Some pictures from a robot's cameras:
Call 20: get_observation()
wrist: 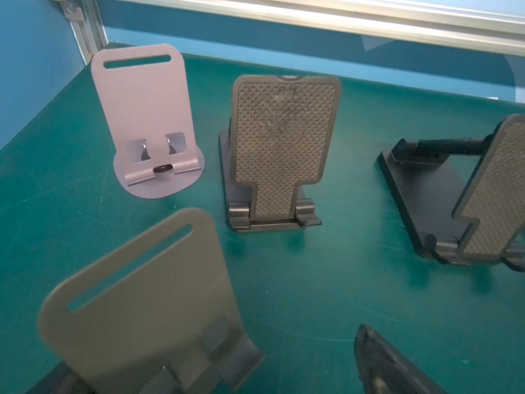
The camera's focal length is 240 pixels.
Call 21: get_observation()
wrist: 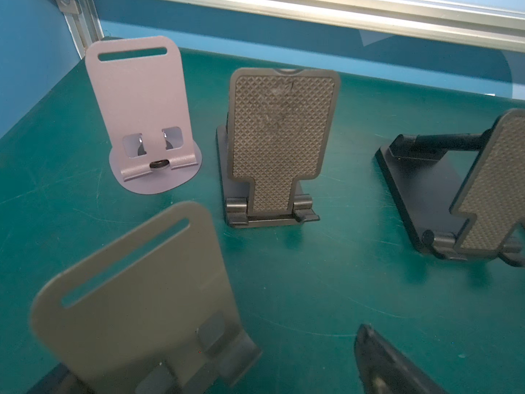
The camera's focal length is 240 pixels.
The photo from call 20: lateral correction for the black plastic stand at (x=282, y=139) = right
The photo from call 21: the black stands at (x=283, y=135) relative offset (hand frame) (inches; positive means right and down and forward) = 1, -2, 4
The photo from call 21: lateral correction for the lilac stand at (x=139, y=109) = left
